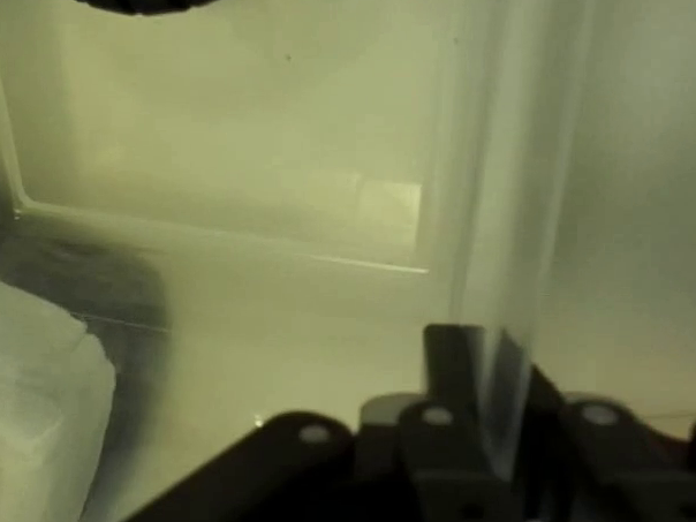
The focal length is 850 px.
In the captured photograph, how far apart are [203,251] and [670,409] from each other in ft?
0.539

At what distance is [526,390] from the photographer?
0.451 feet

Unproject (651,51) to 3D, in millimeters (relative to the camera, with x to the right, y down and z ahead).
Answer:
(79, -55, 226)

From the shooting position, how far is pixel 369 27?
247 mm

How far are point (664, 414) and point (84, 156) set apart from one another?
21.0cm

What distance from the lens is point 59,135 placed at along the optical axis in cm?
28.4

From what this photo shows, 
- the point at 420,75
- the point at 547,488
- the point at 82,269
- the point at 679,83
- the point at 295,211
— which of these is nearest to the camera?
the point at 547,488

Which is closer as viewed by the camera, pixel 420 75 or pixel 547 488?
pixel 547 488

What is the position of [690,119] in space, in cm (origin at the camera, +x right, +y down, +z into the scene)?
(9.1, -3.8, 23.1)

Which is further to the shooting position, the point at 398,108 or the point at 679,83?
the point at 398,108

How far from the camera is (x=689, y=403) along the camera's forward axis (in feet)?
0.887

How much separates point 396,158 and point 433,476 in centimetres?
17.2

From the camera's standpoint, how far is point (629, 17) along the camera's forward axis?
0.737ft

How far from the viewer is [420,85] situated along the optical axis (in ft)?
0.825

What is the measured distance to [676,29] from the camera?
0.727ft

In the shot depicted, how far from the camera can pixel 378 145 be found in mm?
264

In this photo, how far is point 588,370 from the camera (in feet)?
0.910

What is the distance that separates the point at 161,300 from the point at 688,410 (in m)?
0.186

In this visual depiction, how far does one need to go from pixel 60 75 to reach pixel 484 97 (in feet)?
0.445

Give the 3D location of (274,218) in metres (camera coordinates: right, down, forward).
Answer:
(-0.025, -0.014, 0.287)

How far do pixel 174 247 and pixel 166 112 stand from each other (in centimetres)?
5.2

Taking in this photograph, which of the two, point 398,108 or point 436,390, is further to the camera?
point 398,108

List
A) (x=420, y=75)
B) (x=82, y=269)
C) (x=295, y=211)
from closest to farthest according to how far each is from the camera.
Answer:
(x=420, y=75) < (x=295, y=211) < (x=82, y=269)
